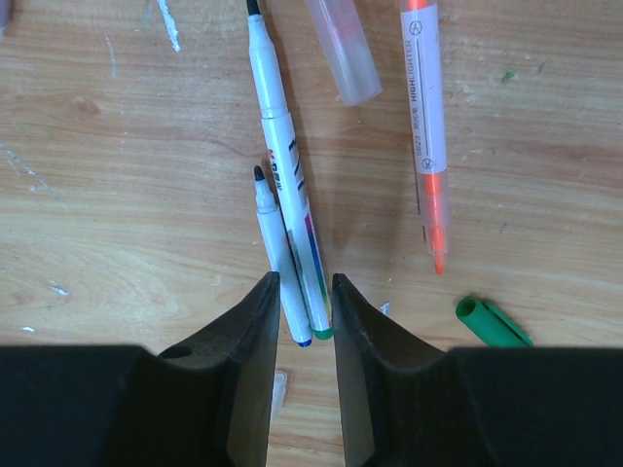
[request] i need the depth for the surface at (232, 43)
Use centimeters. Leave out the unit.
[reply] 11.9
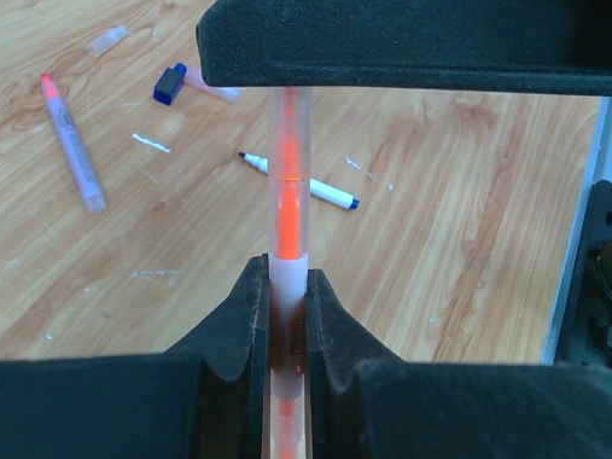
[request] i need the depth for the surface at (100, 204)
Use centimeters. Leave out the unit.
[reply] 26.6
